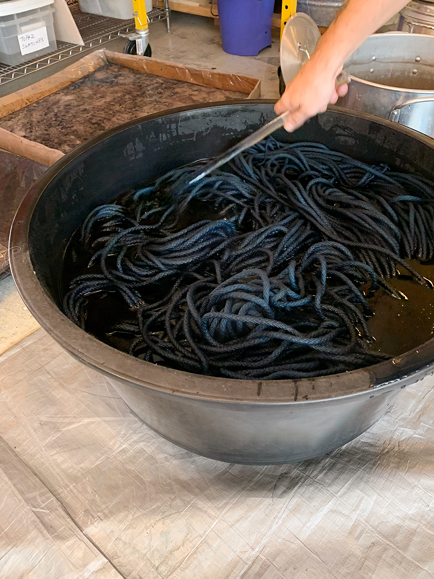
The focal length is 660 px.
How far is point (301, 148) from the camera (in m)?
1.973
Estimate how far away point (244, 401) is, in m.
1.276
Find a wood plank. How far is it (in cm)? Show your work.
Location: (185, 72)
Endpoints: (105, 56), (257, 87)
Size in the image = sqrt((257 - 105)^2 + (87 - 56)^2) = 155 px
Physical size: about 64.6 cm
Distance from the camera = focal length * physical size / size in the image = 660 * 64.6 / 155 = 275.1 cm
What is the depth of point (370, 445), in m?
1.668
